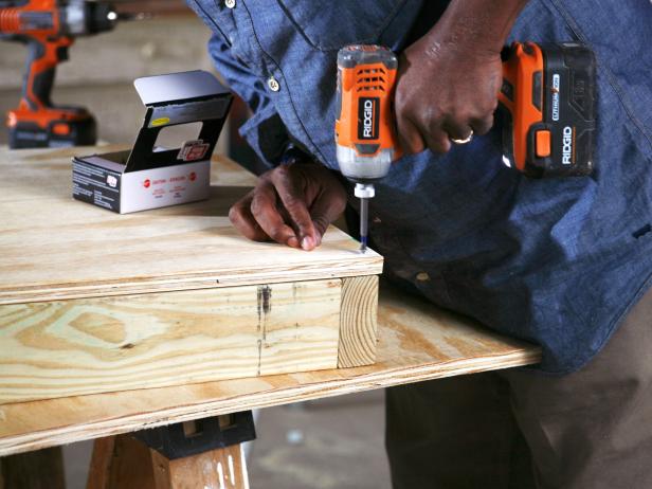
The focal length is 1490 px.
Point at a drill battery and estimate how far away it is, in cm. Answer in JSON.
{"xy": [549, 108], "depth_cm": 135.8}
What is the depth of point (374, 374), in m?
1.387
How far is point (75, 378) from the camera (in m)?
1.323
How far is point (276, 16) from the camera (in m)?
1.378
